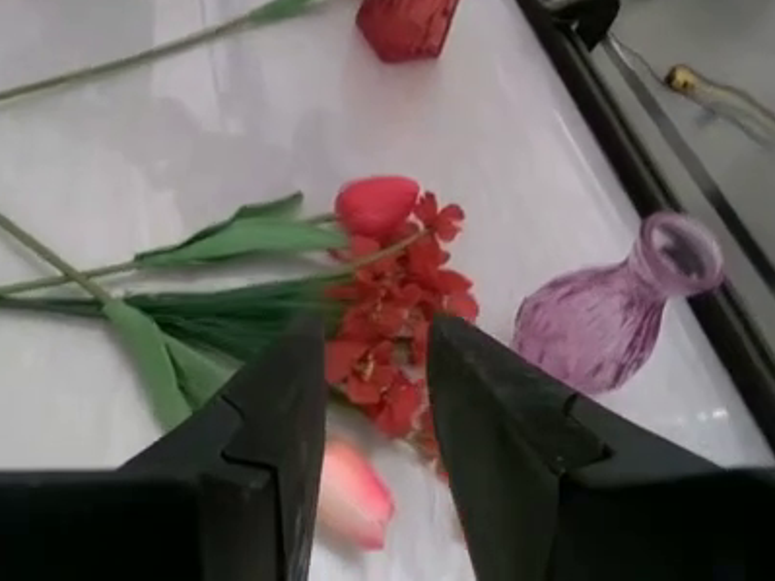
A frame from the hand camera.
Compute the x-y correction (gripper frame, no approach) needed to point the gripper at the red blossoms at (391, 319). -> right by 0.9 inches, down by 3.3 inches
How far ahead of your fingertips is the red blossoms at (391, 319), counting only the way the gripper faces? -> 6.4 inches
